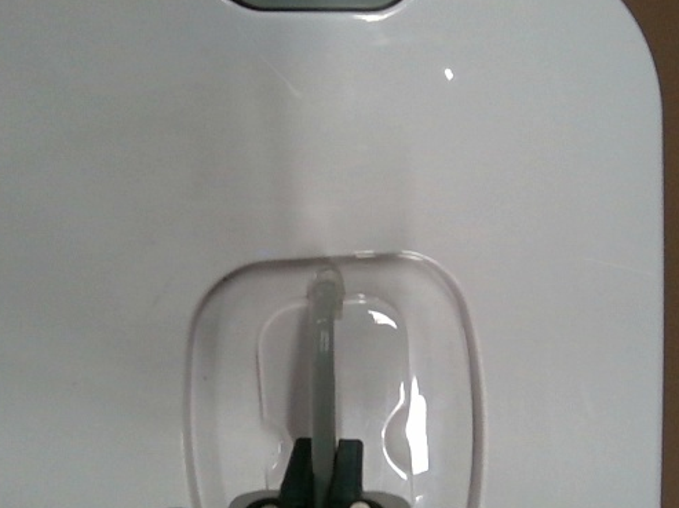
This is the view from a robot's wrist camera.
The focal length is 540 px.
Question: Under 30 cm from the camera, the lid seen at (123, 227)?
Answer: Yes.

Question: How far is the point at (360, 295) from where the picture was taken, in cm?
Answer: Around 17.9 cm.

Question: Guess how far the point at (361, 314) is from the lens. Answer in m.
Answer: The point at (361, 314) sits about 0.179 m away.

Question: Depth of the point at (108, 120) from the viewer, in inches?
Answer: Close to 6.6 in.

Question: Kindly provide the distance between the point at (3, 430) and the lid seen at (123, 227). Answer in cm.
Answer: The distance is about 7.7 cm.

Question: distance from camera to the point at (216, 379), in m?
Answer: Somewhere near 0.178 m.

